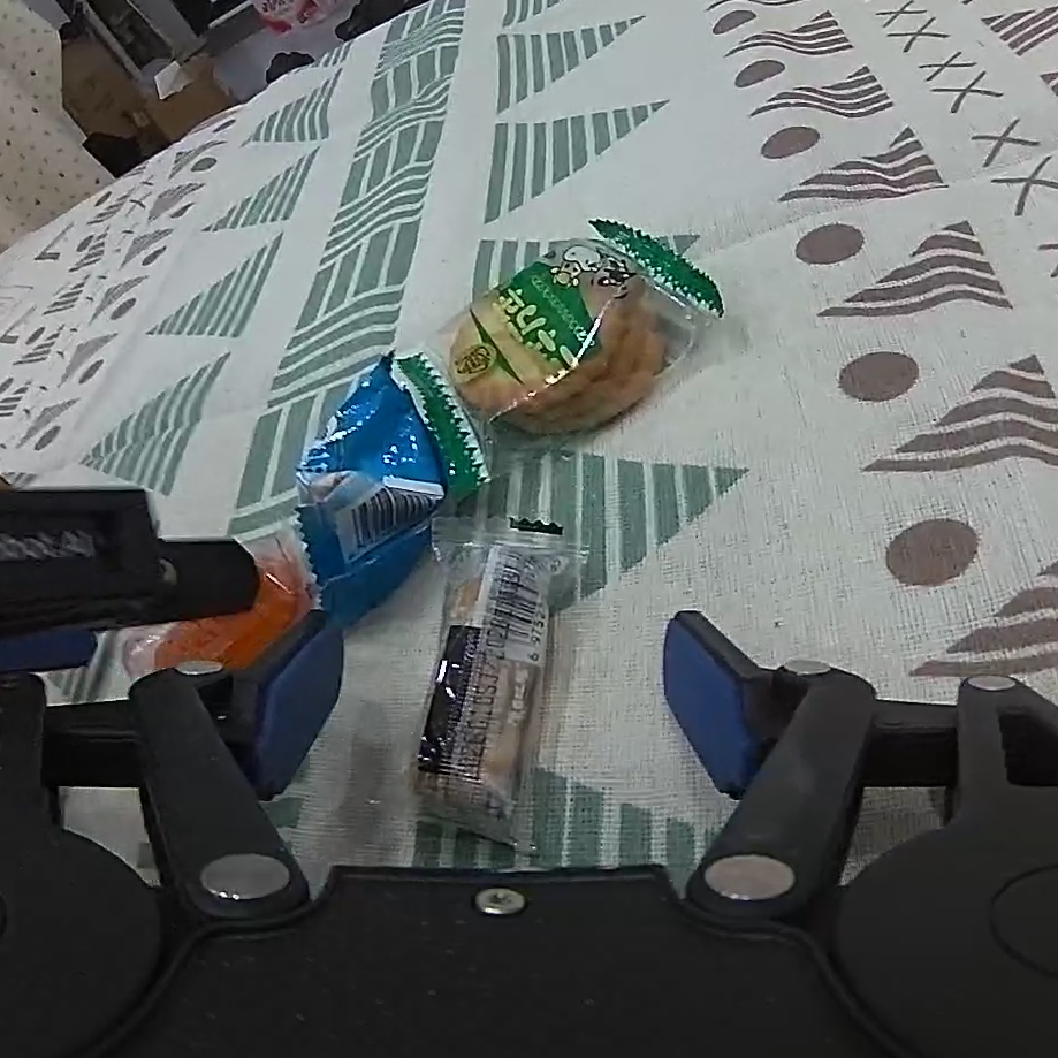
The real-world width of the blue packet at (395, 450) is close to thirty-four millimetres.
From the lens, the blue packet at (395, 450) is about one hundred ninety-two millimetres away.
